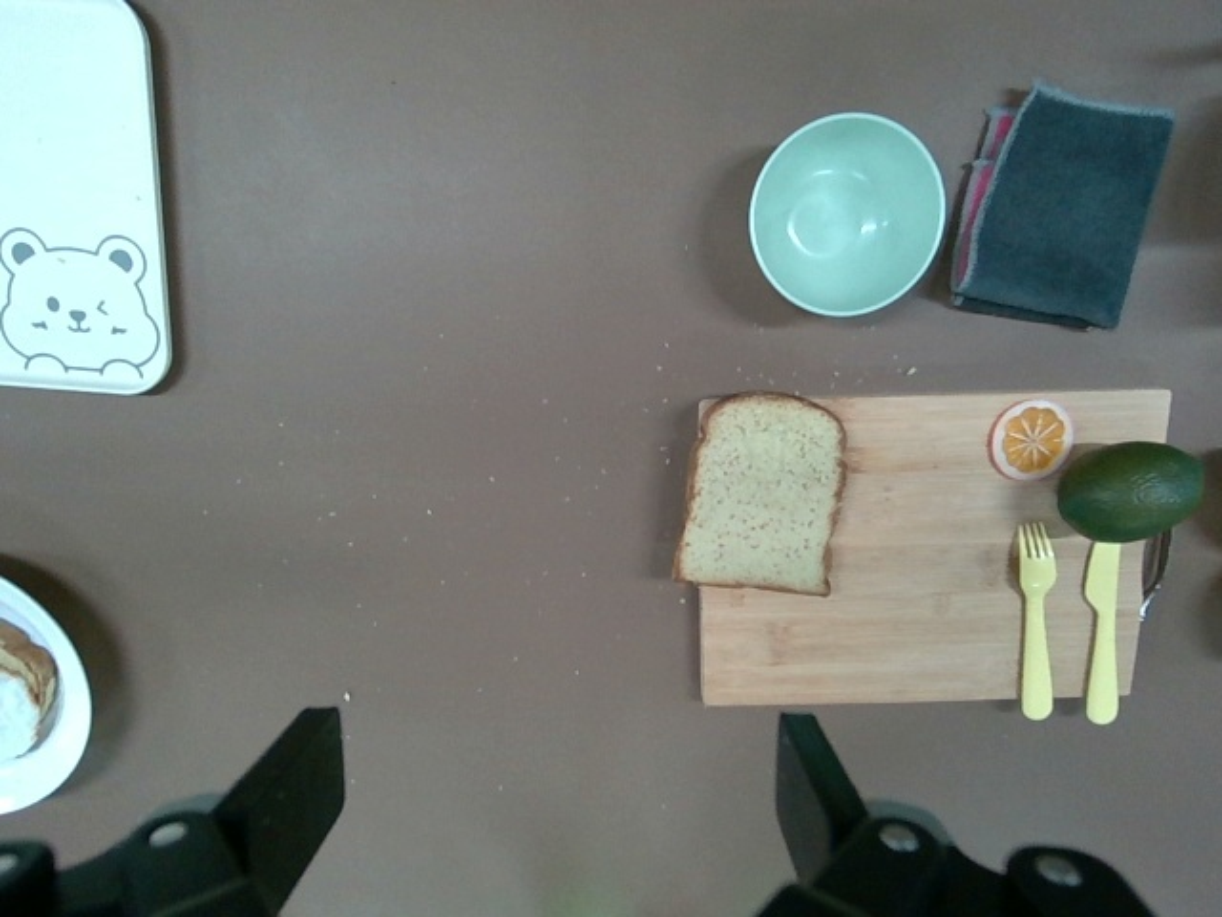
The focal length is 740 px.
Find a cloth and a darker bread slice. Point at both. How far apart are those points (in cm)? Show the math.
Cloth: at (1062, 180), depth ≈ 47.8 cm
Darker bread slice: at (766, 472), depth ≈ 51.1 cm
Offset across the image ≈ 26.8 cm
Depth offset = 51.1 - 47.8 = 3.3 cm
Total distance = sqrt(offset across the image^2 + depth offset^2) = sqrt(26.8^2 + 3.3^2) = 27.0 cm
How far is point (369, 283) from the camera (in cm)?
52.1
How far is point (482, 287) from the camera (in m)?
0.519
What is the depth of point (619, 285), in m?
0.516
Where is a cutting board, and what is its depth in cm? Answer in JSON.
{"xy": [919, 621], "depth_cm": 55.3}
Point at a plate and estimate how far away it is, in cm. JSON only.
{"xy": [41, 772], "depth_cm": 58.5}
